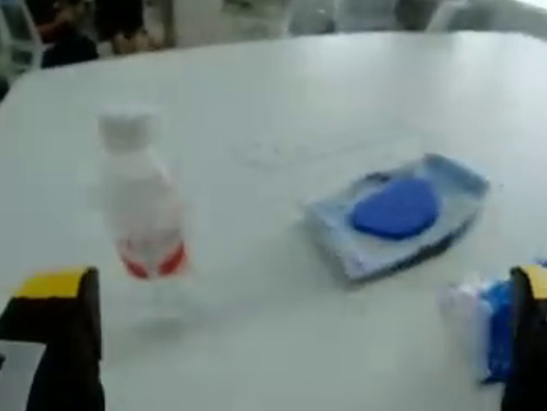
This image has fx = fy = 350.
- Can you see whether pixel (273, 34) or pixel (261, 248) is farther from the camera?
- pixel (273, 34)
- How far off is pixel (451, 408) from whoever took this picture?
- 8.0 inches
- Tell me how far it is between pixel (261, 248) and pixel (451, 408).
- 8.7 inches
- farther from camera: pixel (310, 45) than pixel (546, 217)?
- yes
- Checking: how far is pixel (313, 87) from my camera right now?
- 26.0 inches
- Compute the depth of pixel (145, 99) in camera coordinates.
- 23.5 inches
